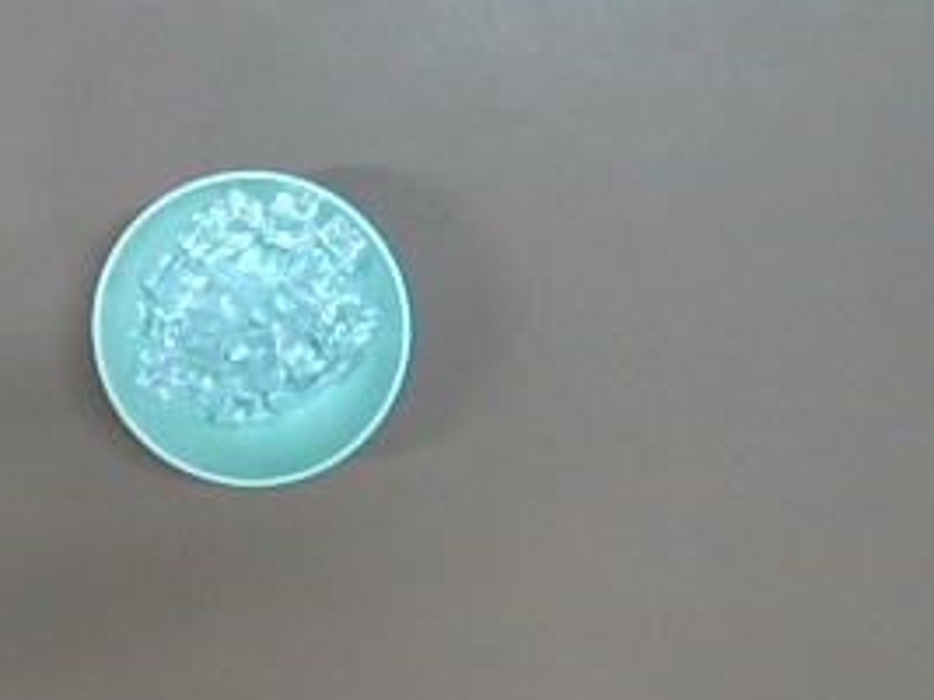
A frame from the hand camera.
The z-distance from the camera to the pale green bowl seen at (x=288, y=449) is 59.5 cm.
To fit around the pale green bowl seen at (x=288, y=449), the fingers should spread 13.7 cm.
